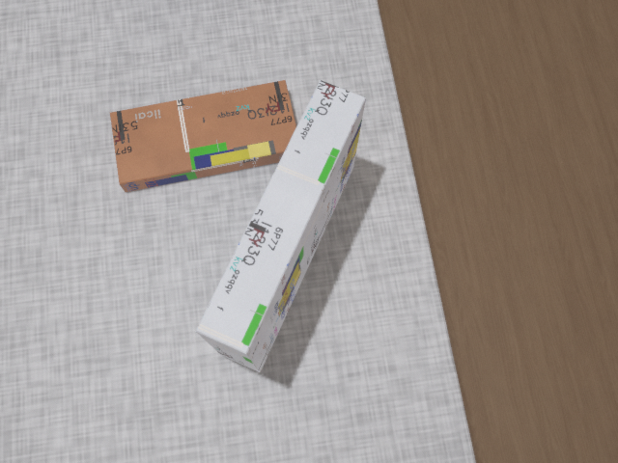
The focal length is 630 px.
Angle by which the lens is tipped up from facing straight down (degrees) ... 18 degrees
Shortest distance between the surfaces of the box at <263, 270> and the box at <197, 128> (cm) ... 1.1 cm
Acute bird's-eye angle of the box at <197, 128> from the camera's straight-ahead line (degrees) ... 77 degrees
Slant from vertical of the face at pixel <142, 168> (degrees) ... 90 degrees
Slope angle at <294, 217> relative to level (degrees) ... 0 degrees
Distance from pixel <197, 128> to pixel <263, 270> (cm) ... 19.7 cm
